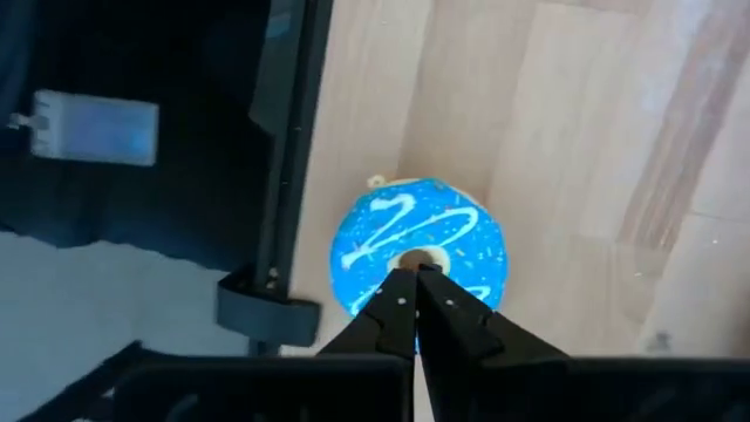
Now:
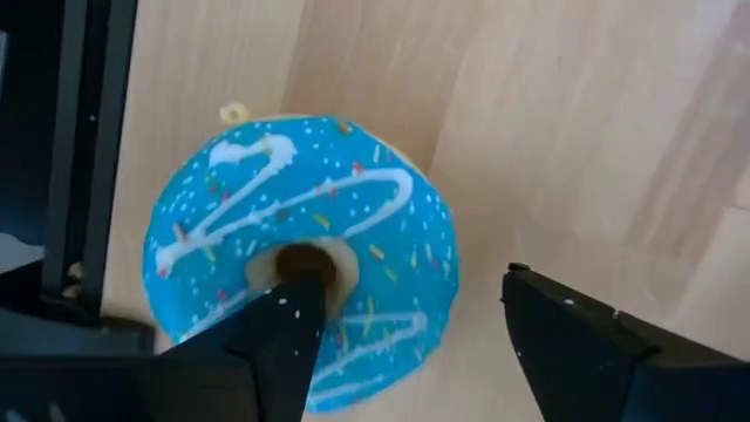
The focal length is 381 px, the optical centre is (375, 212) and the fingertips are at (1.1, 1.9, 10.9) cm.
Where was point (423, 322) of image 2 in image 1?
[488, 291]
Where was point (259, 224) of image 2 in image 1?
[397, 240]
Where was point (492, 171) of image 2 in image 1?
[526, 200]
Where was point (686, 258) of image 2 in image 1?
[661, 248]
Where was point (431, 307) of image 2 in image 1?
[493, 282]
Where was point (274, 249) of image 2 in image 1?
[402, 253]
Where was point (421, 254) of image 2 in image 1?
[485, 253]
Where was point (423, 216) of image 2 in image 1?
[485, 231]
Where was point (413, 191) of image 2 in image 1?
[478, 218]
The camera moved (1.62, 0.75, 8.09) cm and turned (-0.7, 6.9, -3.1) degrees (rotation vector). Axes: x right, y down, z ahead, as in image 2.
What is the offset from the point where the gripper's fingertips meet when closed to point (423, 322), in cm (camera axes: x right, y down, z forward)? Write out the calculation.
In image 1: (488, 291)
Lens distortion: small
Corrected for the turn = (488, 291) rotated by (0.7, -6.9, 3.1) degrees = (435, 289)
Parallax in y = 289 − 322 = -33 px
Pixels from centre = 289 − 212 = 77 px
Depth = (focal length × move down − pixels from centre × move ahead) / parallax = (381 × 0.75 − 77 × 8.09) / (-33) = (285.75 − 622.93) / (-33) = -337.18 / (-33) = 10.2 cm
Right of the camera = (x − centre x) × depth / focal length = (423 − 375) × 10.2 / 381 = 1.3 cm
Down from the camera = (y − centre y) × depth / focal length = (322 − 212) × 10.2 / 381 = 2.9 cm
From the fingertips = (right, down, depth) − fingertips = (1.3, 2.9, 10.2) − (1.1, 1.9, 10.9) = (0.2, 1.0, -0.7) cm
If I closed now, would that point be between the fingertips? yes
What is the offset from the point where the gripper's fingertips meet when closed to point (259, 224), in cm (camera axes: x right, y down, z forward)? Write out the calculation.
In image 1: (397, 240)
Lens distortion: small
Corrected for the turn = (397, 240) rotated by (0.7, -6.9, 3.1) degrees = (350, 235)
Parallax in x = 350 − 259 = 91 px
Pixels from centre = 350 − 375 = -25 px
Depth = (focal length × move right − pixels from centre × move ahead) / parallax = (381 × 1.62 − (-25) × 8.09) / 91 = (617.22 − (-202.25)) / 91 = 819.47 / 91 = 9.0 cm
Right of the camera = (x − centre x) × depth / focal length = (259 − 375) × 9.0 / 381 = -2.7 cm
Down from the camera = (y − centre y) × depth / focal length = (224 − 212) × 9.0 / 381 = 0.3 cm
From the fingertips = (right, down, depth) − fingertips = (-2.7, 0.3, 9.0) − (1.1, 1.9, 10.9) = (-3.8, -1.6, -1.9) cm
If I closed now, would that point be between the fingertips? no
